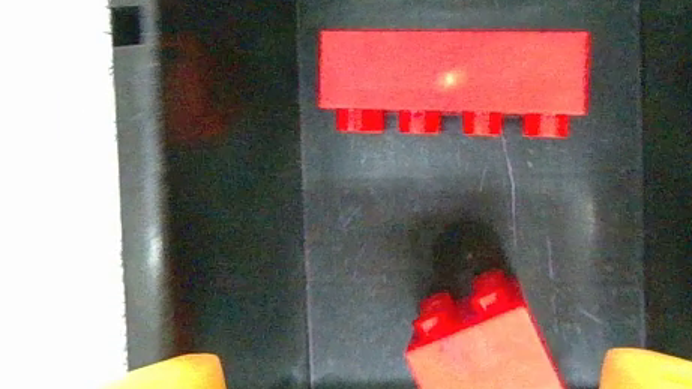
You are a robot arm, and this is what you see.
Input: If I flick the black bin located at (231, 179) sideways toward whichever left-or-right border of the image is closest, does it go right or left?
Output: left
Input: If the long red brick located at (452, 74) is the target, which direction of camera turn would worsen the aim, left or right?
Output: left
